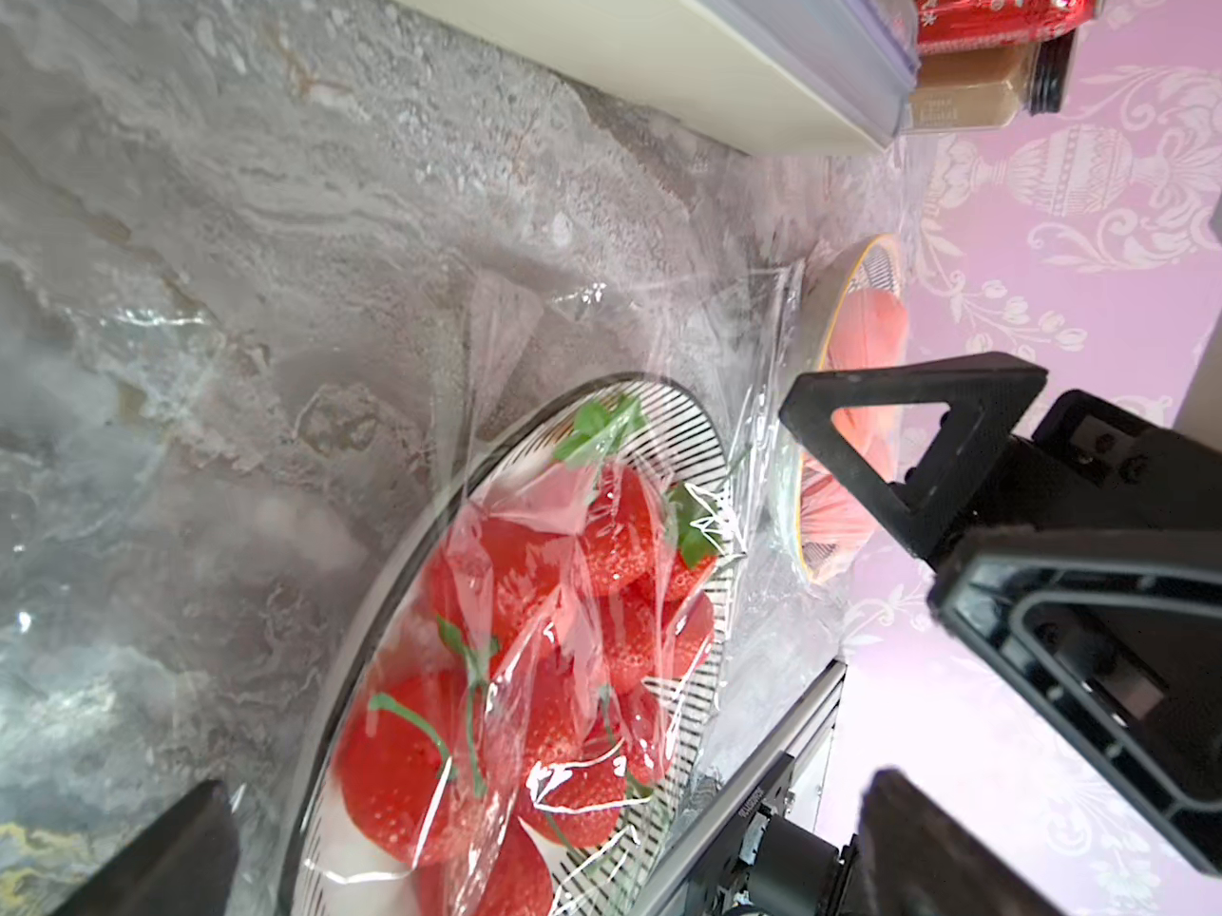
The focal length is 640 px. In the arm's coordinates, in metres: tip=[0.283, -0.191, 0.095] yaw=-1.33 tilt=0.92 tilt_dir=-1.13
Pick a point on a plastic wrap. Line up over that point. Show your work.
Plastic wrap: at (596, 593)
Spot straight below the gripper: (366, 681)
Gap right in the image ≈ 0.077 m
Gap up in the image ≈ -0.018 m, ignoring height (the point only appears above the landing spot because of the viewpoint)
Image right, in the arm's axes = (cos(yaw), sin(yaw)) = (cos(-1.33), sin(-1.33)) = (0.238, -0.971)
Image up, in the arm's axes = (-sin(yaw), cos(yaw)) = (0.971, 0.238)
Move = gap right * image right + gap up * image up = 0.077 * (0.238, -0.971) + (-0.018) * (0.971, 0.238) = (0.001, -0.079) m
Target = tip + move = (0.283, -0.191) + (0.001, -0.079) = (0.284, -0.270) m
Distance to move = sqrt(0.001^2 + (-0.079)^2) = 0.079 m
Lined up before the move (within 0.02 m)? 0.079 >= 0.02, so no
